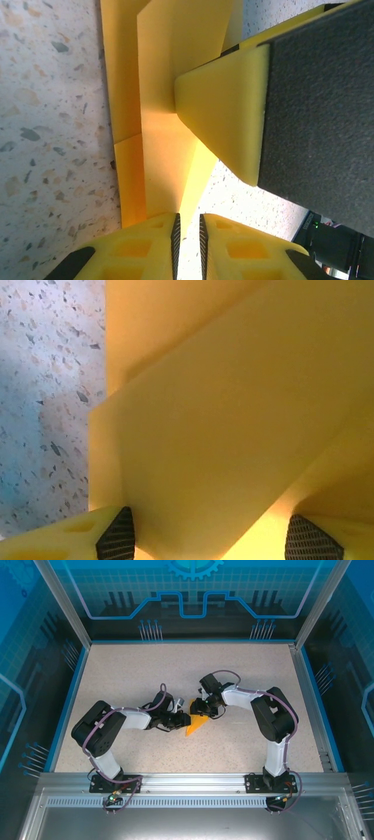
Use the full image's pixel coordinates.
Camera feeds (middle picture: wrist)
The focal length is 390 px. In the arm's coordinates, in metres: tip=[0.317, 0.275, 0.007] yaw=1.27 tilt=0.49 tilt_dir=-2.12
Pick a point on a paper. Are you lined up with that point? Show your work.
Paper: at (292, 336)
Where the gripper would land: (219, 525)
Error right in the picture ≈ 0.016 m
Error up in the picture ≈ 0.048 m
Picture right, in the arm's axes = (cos(yaw), sin(yaw)) = (cos(1.27), sin(1.27)) = (0.296, 0.955)
Picture up, in the arm's axes = (-sin(yaw), cos(yaw)) = (-0.955, 0.296)
Move = error right × picture right + error up × picture up = 0.016 × (0.296, 0.955) + 0.048 × (-0.955, 0.296) = (-0.041, 0.029) m
Goal = tip + move = (0.317, 0.275) + (-0.041, 0.029) = (0.276, 0.304) m
Length of the move = √((-0.041)² + 0.029²) = 0.050 m
Lined up (within 0.02 m)? 0.050 ≥ 0.02, so no
